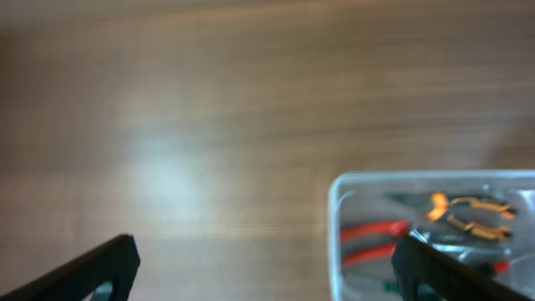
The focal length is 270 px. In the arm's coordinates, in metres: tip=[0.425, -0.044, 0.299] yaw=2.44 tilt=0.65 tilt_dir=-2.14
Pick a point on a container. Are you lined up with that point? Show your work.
Container: at (361, 204)
Where the gripper would land if lowered vertically: (287, 212)
Offset right in the picture ≈ 0.107 m
Offset up in the picture ≈ 0.013 m
Picture right, in the arm's axes = (cos(yaw), sin(yaw)) = (cos(2.44), sin(2.44)) = (-0.764, 0.645)
Picture up, in the arm's axes = (-sin(yaw), cos(yaw)) = (-0.645, -0.764)
Move = offset right * picture right + offset up * picture up = 0.107 * (-0.764, 0.645) + 0.013 * (-0.645, -0.764) = (-0.090, 0.059) m
Goal = tip + move = (0.425, -0.044) + (-0.090, 0.059) = (0.335, 0.015) m
Distance to move = sqrt((-0.090)^2 + 0.059^2) = 0.108 m
Lined up (within 0.02 m)? 0.108 >= 0.02, so no
